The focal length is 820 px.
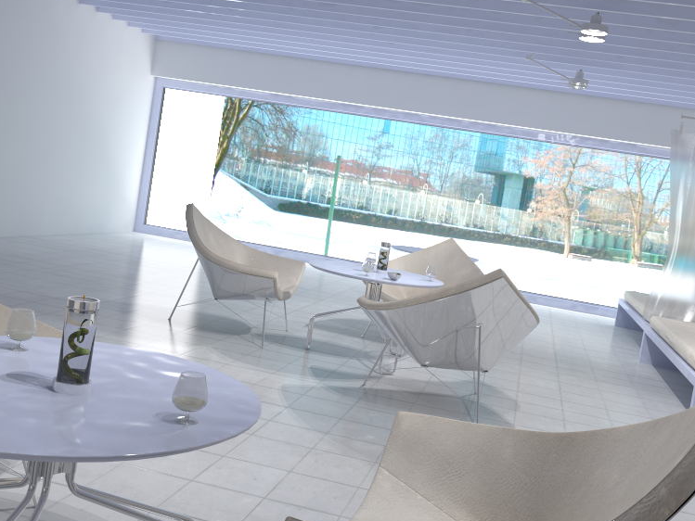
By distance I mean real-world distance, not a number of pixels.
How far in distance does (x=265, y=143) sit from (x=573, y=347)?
6.47 metres

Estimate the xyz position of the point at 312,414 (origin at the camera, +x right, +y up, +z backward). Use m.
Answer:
(-0.15, -0.68, -3.66)

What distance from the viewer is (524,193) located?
11.1 metres

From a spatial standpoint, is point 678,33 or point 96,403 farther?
point 678,33

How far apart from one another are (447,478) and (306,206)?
32.7 feet

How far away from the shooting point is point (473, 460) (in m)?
2.03

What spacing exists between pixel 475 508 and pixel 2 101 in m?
7.07

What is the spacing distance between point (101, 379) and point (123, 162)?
8751mm

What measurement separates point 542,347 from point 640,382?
99 cm

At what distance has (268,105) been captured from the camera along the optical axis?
468 inches

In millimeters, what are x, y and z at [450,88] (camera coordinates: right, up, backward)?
(1204, 2011, -9536)

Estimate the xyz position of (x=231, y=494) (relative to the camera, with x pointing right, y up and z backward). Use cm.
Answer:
(-37, -74, -264)

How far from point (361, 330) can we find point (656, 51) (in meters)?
3.39

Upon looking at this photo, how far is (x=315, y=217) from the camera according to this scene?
11819 millimetres

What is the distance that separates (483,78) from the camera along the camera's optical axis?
9413 millimetres

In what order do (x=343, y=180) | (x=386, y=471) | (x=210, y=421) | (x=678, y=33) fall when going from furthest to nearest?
(x=343, y=180) > (x=678, y=33) > (x=386, y=471) > (x=210, y=421)

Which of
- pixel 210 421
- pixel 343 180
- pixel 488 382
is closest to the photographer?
pixel 210 421

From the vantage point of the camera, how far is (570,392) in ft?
16.3

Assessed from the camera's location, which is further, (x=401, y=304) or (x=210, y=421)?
(x=401, y=304)

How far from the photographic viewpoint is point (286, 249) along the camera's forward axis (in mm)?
10260

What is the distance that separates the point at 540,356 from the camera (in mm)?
6067

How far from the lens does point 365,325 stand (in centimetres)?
621
